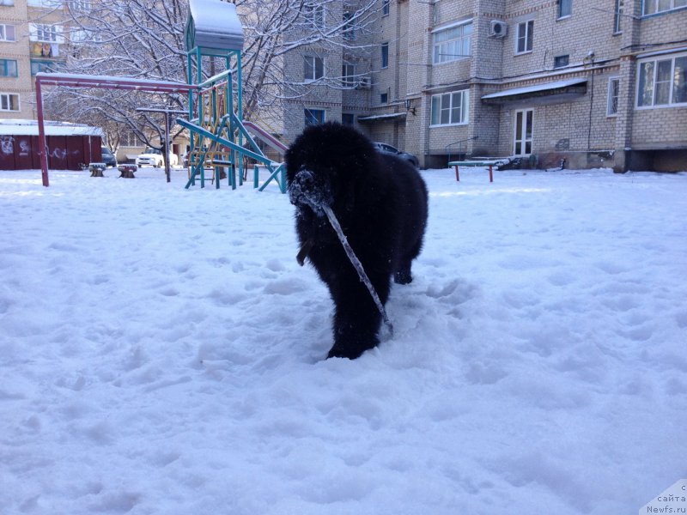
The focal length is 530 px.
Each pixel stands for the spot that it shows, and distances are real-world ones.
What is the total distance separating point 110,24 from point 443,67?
15.4 metres

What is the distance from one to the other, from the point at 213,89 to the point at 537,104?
48.0 feet

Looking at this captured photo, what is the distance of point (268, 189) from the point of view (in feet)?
40.0

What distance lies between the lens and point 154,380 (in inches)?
110

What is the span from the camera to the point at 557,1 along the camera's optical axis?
21.1 meters

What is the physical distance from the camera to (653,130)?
17219 mm

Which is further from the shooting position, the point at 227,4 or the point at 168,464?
the point at 227,4

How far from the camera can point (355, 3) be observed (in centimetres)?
2403

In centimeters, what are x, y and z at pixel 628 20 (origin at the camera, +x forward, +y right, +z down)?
(1744, 939, -784)

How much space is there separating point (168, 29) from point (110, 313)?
579 inches

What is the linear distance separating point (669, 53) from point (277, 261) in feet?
56.8

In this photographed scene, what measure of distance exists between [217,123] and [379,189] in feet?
32.6

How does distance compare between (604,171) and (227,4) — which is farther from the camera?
(604,171)

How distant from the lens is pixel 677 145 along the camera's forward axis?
16.5 metres

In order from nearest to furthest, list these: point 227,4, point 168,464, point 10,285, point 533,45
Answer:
point 168,464 → point 10,285 → point 227,4 → point 533,45

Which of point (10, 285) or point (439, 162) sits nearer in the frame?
point (10, 285)

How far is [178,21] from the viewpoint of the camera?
16.5 metres

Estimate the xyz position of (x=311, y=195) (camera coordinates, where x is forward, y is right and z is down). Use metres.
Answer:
(2.69, -0.16, -0.32)

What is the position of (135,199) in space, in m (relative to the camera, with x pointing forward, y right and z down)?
(9.84, -3.88, -1.08)

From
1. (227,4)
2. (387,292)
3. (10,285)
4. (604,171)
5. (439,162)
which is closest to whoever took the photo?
(387,292)

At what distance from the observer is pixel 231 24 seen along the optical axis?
40.1 ft

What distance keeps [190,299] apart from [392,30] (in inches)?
1174

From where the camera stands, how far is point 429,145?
26953 millimetres
